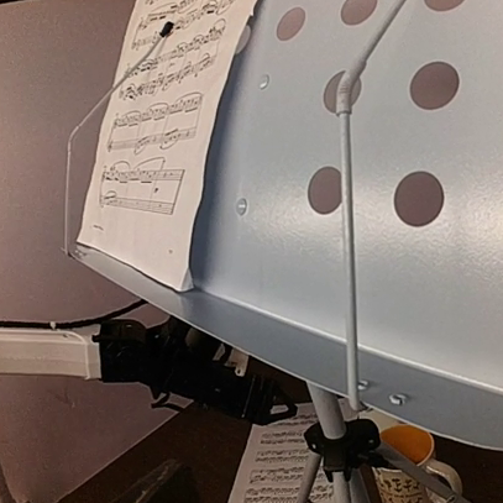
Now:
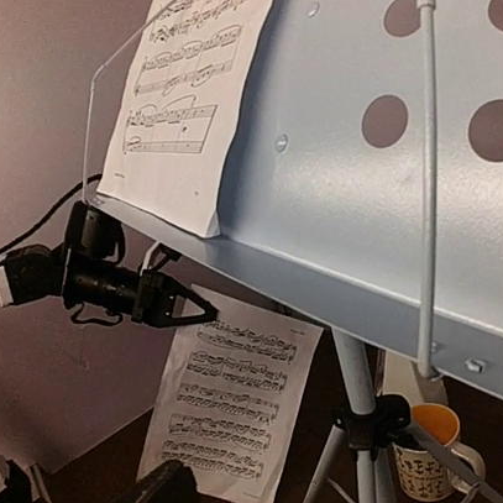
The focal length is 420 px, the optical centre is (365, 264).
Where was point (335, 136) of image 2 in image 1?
[286, 202]
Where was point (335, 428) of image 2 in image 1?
[311, 452]
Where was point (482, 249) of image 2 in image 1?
[408, 299]
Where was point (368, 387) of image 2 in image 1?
[338, 413]
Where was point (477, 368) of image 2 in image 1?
[398, 401]
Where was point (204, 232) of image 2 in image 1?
[179, 287]
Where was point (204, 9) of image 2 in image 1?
[168, 71]
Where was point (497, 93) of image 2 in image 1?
[417, 165]
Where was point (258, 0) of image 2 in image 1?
[216, 70]
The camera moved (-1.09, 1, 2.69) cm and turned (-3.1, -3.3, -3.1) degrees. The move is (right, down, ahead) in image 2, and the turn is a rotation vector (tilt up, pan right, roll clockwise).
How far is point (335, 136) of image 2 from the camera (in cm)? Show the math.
Match in image 1: (286, 202)
Lens distortion: small
Corrected for the turn = (286, 202) rotated by (3.1, 3.3, 3.1) degrees = (314, 176)
Shift in y = 176 - 136 = 40 px
Pixels from centre = 176 - 264 = -88 px
Depth = (focal length × move down - pixels from centre × move ahead) / shift = (420 × 1 - (-88) × 2.69) / 40 = (420 - (-236.72)) / 40 = 656.72 / 40 = 16.4 cm
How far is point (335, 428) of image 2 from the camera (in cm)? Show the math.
Match in image 1: (311, 452)
Lens distortion: too large to triangulate
Depth ≈ 33.0 cm
